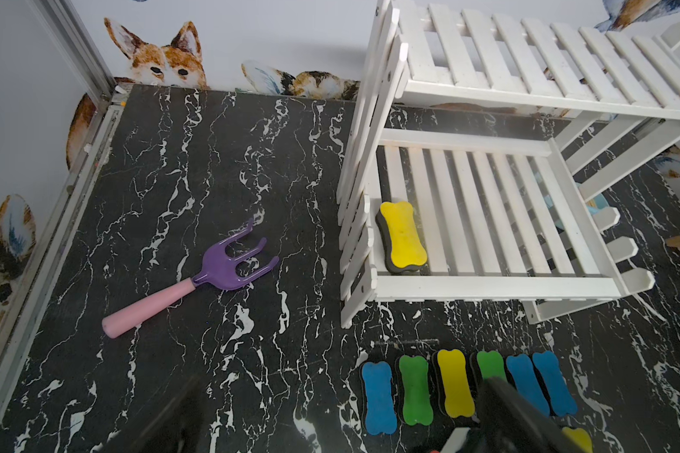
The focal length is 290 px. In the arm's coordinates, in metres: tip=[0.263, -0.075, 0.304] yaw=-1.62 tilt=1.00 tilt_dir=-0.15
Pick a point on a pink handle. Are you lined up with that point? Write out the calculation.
Pink handle: pixel (128, 317)
Spot straight below the gripper: (303, 402)
Offset right in the image ≈ -0.212 m
Offset up in the image ≈ 0.082 m
Image right, in the arm's axes = (cos(yaw), sin(yaw)) = (cos(-1.62), sin(-1.62)) = (-0.049, -0.999)
Image up, in the arm's axes = (-sin(yaw), cos(yaw)) = (0.999, -0.049)
Move = offset right · image right + offset up · image up = -0.212 · (-0.049, -0.999) + 0.082 · (0.999, -0.049) = (0.092, 0.208) m
Goal = tip + move = (0.263, -0.075) + (0.092, 0.208) = (0.355, 0.133) m
Distance to move = √(0.092² + 0.208²) = 0.227 m
Lined up (within 0.02 m)? 0.227 ≥ 0.02, so no
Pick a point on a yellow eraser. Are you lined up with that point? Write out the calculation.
Yellow eraser: pixel (405, 256)
Spot straight below the gripper: (303, 402)
Offset right in the image ≈ 0.084 m
Offset up in the image ≈ 0.115 m
Image right, in the arm's axes = (cos(yaw), sin(yaw)) = (cos(-1.62), sin(-1.62)) = (-0.049, -0.999)
Image up, in the arm's axes = (-sin(yaw), cos(yaw)) = (0.999, -0.049)
Move = offset right · image right + offset up · image up = 0.084 · (-0.049, -0.999) + 0.115 · (0.999, -0.049) = (0.111, -0.090) m
Goal = tip + move = (0.263, -0.075) + (0.111, -0.090) = (0.374, -0.165) m
Distance to move = √(0.111² + (-0.090)²) = 0.143 m
Lined up (within 0.02 m)? 0.143 ≥ 0.02, so no
